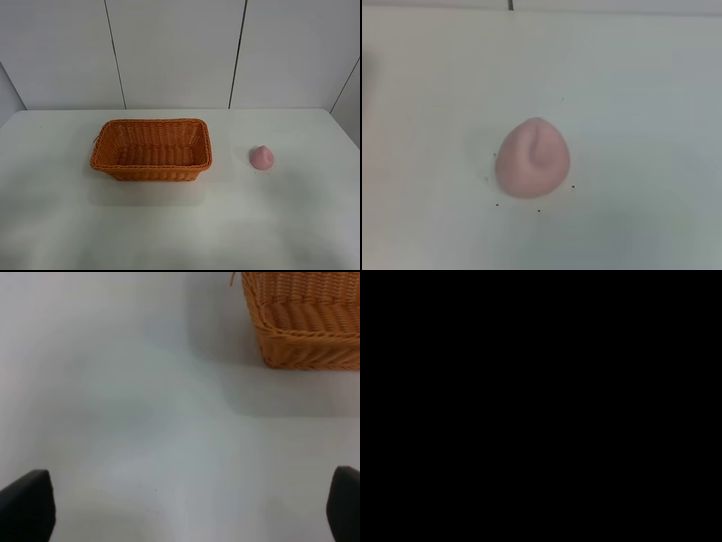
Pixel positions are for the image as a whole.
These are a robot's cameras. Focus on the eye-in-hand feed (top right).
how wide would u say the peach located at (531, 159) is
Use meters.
0.072
